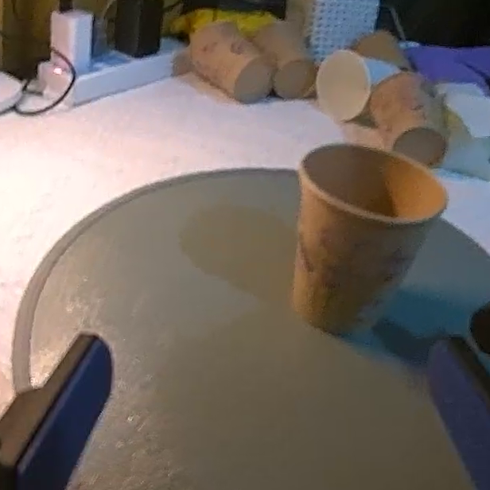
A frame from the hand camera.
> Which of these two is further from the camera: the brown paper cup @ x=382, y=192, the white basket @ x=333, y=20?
white basket
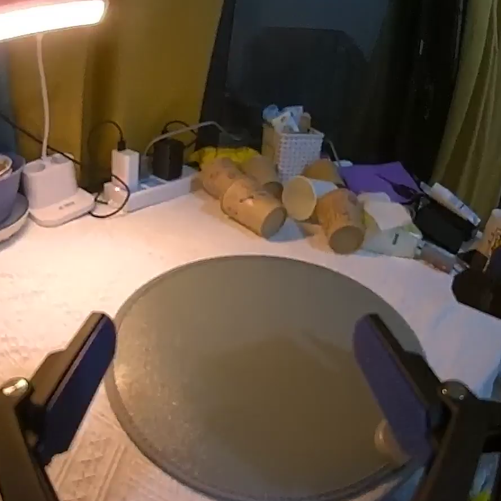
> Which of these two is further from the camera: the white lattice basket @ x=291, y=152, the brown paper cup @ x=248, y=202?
white lattice basket
